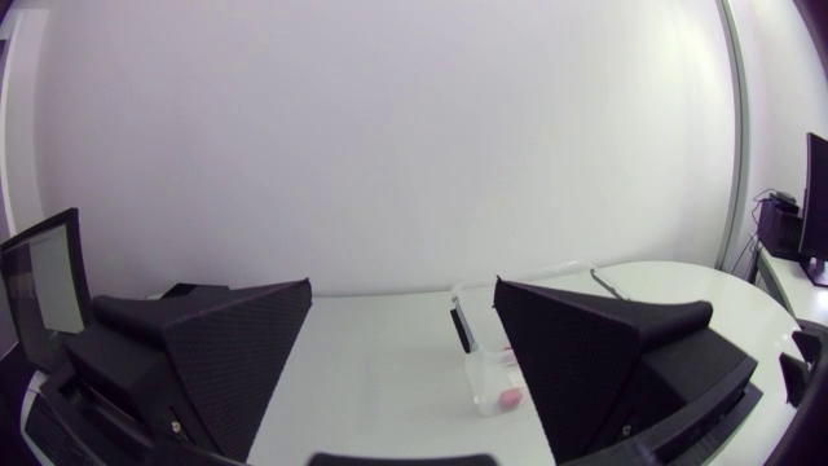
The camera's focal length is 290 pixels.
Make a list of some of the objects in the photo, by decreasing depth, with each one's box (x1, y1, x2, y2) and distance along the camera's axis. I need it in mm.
- pink object: [498, 388, 523, 409]; 371 mm
- clear plastic container: [452, 261, 629, 416]; 339 mm

